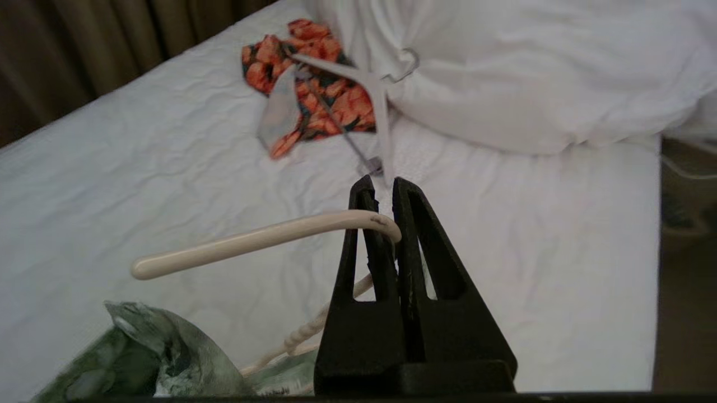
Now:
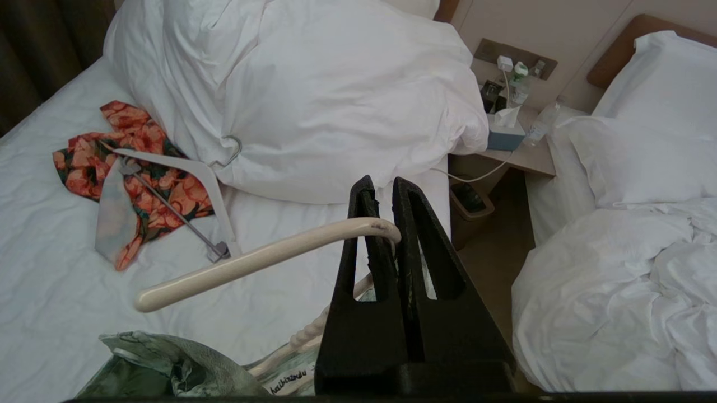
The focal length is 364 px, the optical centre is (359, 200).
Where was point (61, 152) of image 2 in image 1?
[249, 47]
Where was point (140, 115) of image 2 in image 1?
[322, 29]
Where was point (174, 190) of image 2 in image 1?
[339, 99]
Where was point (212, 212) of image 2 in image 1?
[371, 128]
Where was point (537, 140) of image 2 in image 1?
out of view
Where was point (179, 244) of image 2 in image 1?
[333, 150]
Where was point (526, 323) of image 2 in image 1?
out of view
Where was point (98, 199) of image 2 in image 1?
[269, 94]
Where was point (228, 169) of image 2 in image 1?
[399, 85]
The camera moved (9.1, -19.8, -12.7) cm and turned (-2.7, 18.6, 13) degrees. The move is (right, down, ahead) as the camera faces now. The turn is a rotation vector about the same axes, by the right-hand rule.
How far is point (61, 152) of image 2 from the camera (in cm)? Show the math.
In image 1: (249, 47)
Lens distortion: small
Corrected for the turn = (249, 47) rotated by (2.7, -18.6, -13) degrees = (52, 44)
Disparity in y = 44 − 152 = -108 px
Pixels from centre = 44 − 200 = -156 px
Depth = (focal length × move down − pixels from centre × move ahead) / disparity = (364 × (-19.8) − (-156) × (-12.7)) / (-108) = (-7207.2 − 1981.2) / (-108) = -9188.4 / (-108) = 85.1 cm
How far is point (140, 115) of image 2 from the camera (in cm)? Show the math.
In image 1: (322, 29)
Lens distortion: small
Corrected for the turn = (322, 29) rotated by (2.7, -18.6, -13) degrees = (145, 16)
Disparity in y = 16 − 115 = -99 px
Pixels from centre = 16 − 200 = -184 px
Depth = (focal length × move down − pixels from centre × move ahead) / disparity = (364 × (-19.8) − (-184) × (-12.7)) / (-99) = (-7207.2 − 2336.8) / (-99) = -9544 / (-99) = 96.4 cm
